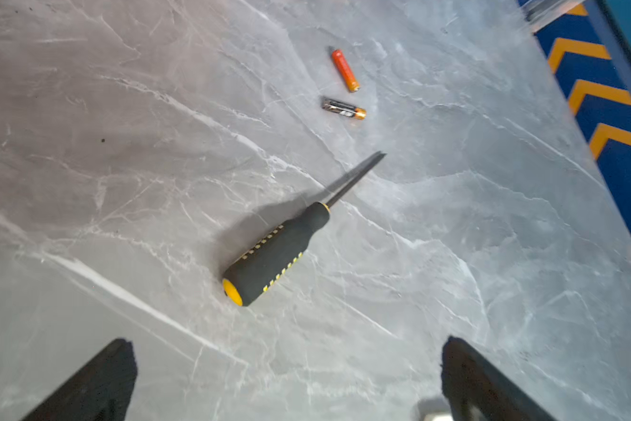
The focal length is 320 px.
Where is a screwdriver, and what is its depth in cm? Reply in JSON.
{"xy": [273, 254], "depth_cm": 21.1}
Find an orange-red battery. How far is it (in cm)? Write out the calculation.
Location: (340, 60)
Edges: (334, 50), (355, 90)
Size in the image = √((355 - 334)² + (90 - 50)²) = 45 px
Real size ≈ 4.3 cm
Depth = focal length × real size / size in the image = 320 × 4.3 / 45 = 30.6 cm
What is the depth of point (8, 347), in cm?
16.2
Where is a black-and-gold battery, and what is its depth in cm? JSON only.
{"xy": [334, 106], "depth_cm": 29.4}
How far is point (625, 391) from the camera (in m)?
0.371
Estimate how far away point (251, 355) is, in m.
0.210
